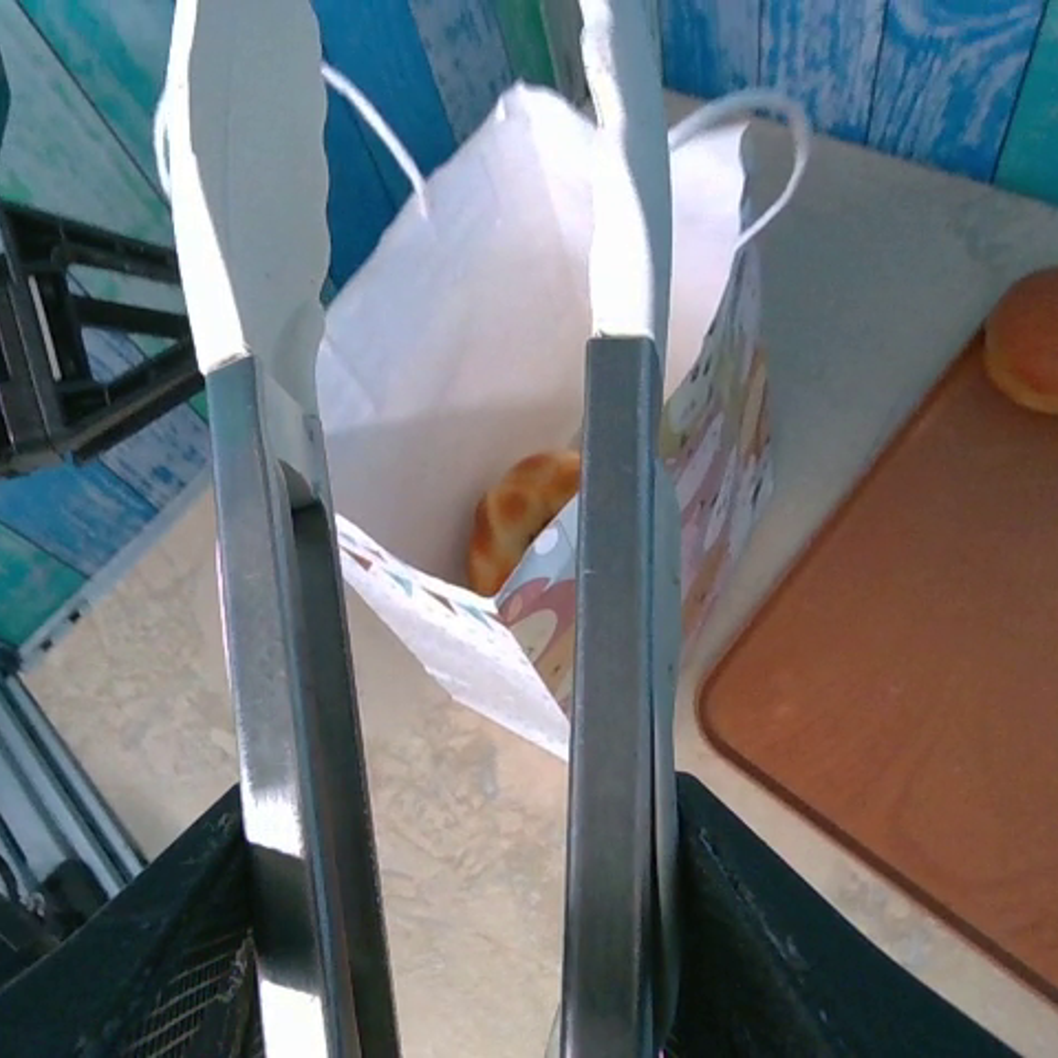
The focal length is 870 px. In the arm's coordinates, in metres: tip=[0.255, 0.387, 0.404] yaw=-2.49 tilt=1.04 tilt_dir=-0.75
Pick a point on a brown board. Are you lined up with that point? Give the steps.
Brown board: pixel (940, 688)
Spot straight below the gripper: (697, 982)
Offset right in the picture ≈ 0.143 m
Offset up in the picture ≈ 0.133 m
Picture right, in the arm's axes = (cos(yaw), sin(yaw)) = (cos(-2.49), sin(-2.49)) = (-0.795, -0.606)
Picture up, in the arm's axes = (-sin(yaw), cos(yaw)) = (0.606, -0.795)
Move = offset right · picture right + offset up · picture up = 0.143 · (-0.795, -0.606) + 0.133 · (0.606, -0.795) = (-0.033, -0.192) m
Target = tip + move = (0.255, 0.387) + (-0.033, -0.192) = (0.222, 0.195) m
Length of the move = √((-0.033)² + (-0.192)²) = 0.195 m
Lined up (within 0.02 m)? 0.195 ≥ 0.02, so no
